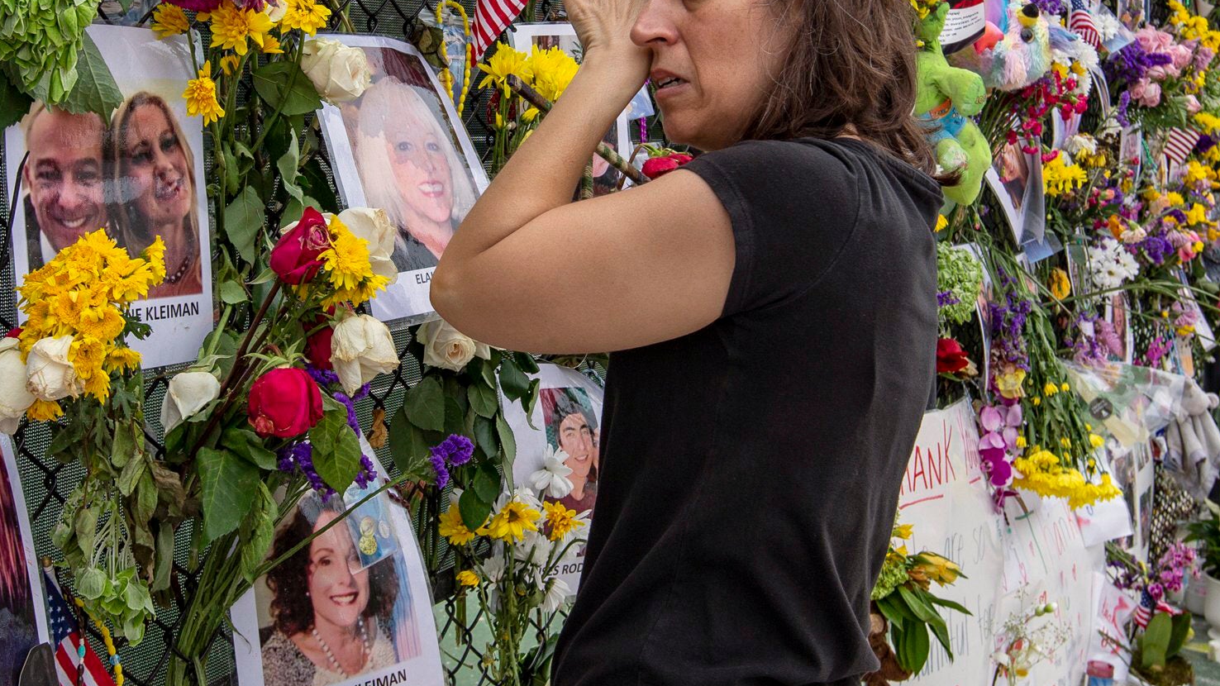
Can you estimate how far the black t-shirt at (x=753, y=552) is from the teddy bear at (x=951, y=118)? Answer: 4.4 feet.
Can you estimate how far the spot at pixel (x=326, y=607) is from the spot at pixel (x=672, y=1)? Answer: 1.9 feet.
Can you estimate how far the spot at pixel (x=693, y=372) is from the spot at pixel (x=11, y=635)? Answer: 1.7 feet.
Is the black t-shirt at (x=753, y=552) farther from the camera than the teddy bear at (x=951, y=118), or is it the other way around? Answer: The teddy bear.
